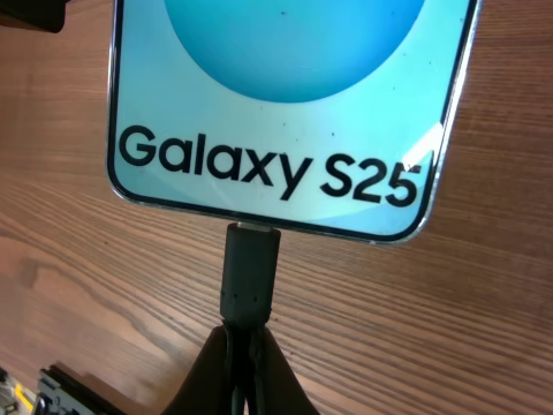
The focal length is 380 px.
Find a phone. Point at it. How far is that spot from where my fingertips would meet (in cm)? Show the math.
Where the fingertips would meet: pixel (242, 344), depth ≈ 9.5 cm
Phone: pixel (283, 98), depth ≈ 7.2 cm
Ahead = object depth - fingertip depth = 7.2 - 9.5 = -2.3 cm
Right of the fingertips ≈ 0.8 cm
Down from the fingertips ≈ -5.6 cm
Straight-line distance = √(ahead² + right² + down²) = √((-2.3)² + 0.8² + (-5.6)²) = 6.1 cm
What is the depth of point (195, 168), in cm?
7.7
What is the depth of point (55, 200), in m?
0.495
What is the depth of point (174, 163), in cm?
7.7
